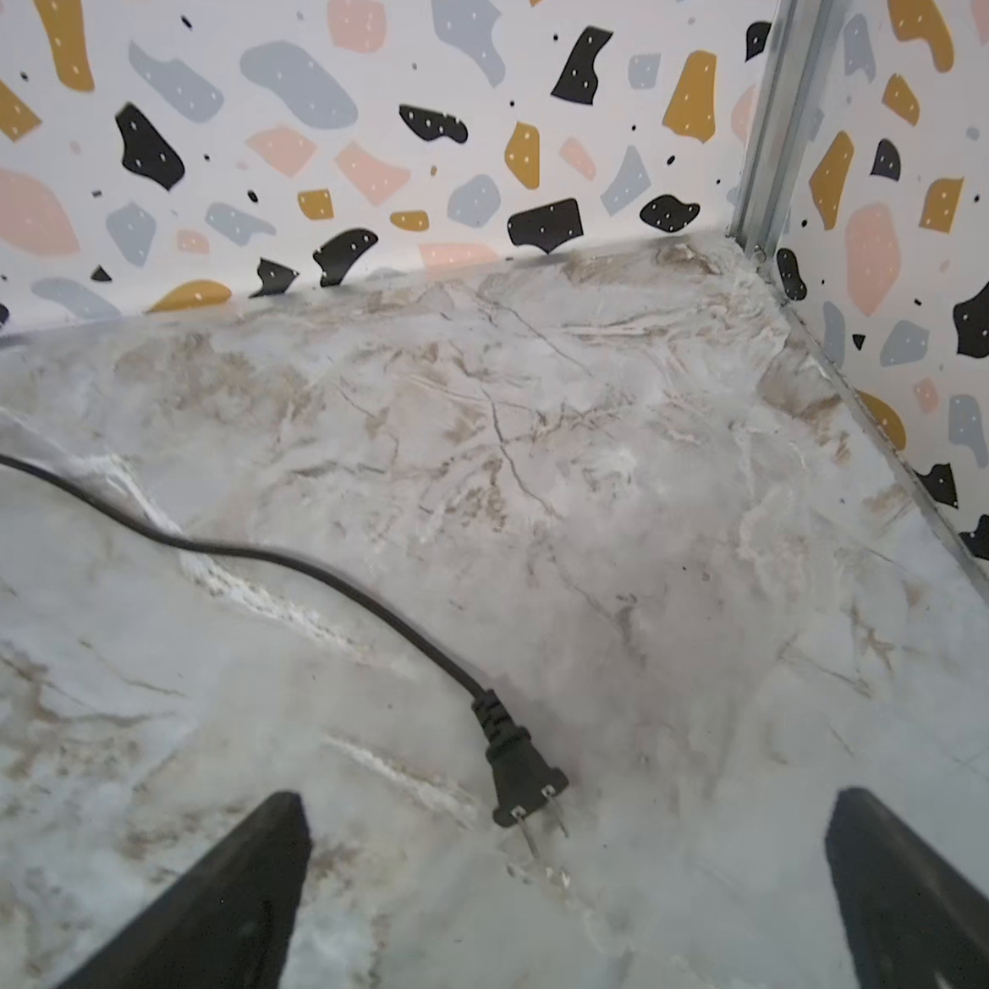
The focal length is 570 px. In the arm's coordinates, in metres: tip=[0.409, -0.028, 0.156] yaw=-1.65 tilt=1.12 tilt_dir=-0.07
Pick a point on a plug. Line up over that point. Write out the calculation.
Plug: at (524, 770)
Where the gripper would land: (585, 896)
Error right in the picture: about -0.022 m
Error up in the picture: about 0.035 m
Picture right, in the arm's axes = (cos(yaw), sin(yaw)) = (cos(-1.65), sin(-1.65)) = (-0.079, -0.997)
Picture up, in the arm's axes = (-sin(yaw), cos(yaw)) = (0.997, -0.079)
Move = error right * picture right + error up * picture up = -0.022 * (-0.079, -0.997) + 0.035 * (0.997, -0.079) = (0.037, 0.019) m
Target = tip + move = (0.409, -0.028) + (0.037, 0.019) = (0.446, -0.009) m
Length of the move = sqrt(0.037^2 + 0.019^2) = 0.042 m
Lined up before moving (within 0.02 m)? 0.042 >= 0.02, so no
